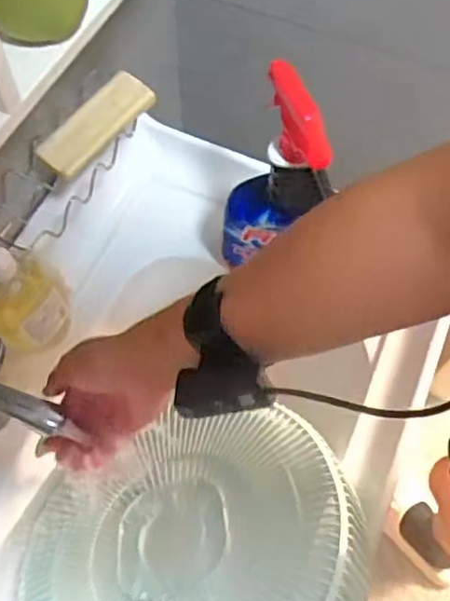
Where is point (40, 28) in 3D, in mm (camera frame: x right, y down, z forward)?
(-129, -190, 434)

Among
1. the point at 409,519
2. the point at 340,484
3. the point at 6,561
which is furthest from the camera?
the point at 409,519

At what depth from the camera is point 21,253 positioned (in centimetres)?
60.7

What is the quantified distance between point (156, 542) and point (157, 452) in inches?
3.34

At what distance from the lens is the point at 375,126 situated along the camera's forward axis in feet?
2.925

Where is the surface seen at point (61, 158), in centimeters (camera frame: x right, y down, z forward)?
(-17.2, -15.0, 66.3)

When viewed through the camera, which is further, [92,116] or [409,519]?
[409,519]

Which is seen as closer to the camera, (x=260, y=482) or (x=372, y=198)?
(x=372, y=198)

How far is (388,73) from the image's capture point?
32.12 inches

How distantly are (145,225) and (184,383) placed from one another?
42.5 cm

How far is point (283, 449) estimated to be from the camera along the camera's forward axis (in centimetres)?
64.4

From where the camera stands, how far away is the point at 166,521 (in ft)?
2.137

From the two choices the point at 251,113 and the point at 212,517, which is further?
the point at 251,113

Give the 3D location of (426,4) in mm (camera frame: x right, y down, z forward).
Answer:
(231, -341, 727)

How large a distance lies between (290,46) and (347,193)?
49.9cm

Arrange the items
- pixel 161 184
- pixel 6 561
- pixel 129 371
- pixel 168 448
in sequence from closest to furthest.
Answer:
pixel 129 371 → pixel 168 448 → pixel 6 561 → pixel 161 184

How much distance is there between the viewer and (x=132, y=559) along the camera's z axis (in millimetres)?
628

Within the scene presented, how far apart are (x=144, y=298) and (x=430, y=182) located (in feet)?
1.565

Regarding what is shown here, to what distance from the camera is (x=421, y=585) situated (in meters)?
1.383

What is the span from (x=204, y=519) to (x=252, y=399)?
0.775 ft

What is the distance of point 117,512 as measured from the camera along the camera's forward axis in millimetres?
655

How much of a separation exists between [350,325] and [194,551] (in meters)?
0.316

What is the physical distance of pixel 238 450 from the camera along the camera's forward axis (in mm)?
656
